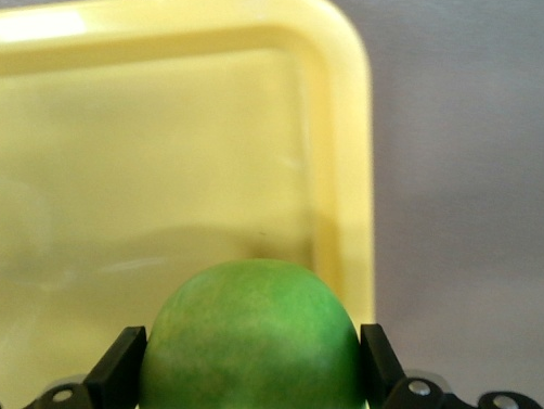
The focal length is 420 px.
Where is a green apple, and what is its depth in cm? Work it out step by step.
Pixel: (253, 362)
Edges: (145, 351), (358, 351)
Span in pixels = 358 - 145 = 213 px
True span: about 7.1 cm
Depth = focal length * true span / span in pixels = 420 * 7.1 / 213 = 14.0 cm
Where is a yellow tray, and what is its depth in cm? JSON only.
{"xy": [132, 142], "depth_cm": 19.3}
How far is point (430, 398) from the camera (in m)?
0.10
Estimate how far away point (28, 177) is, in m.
0.20
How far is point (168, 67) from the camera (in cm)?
17.7
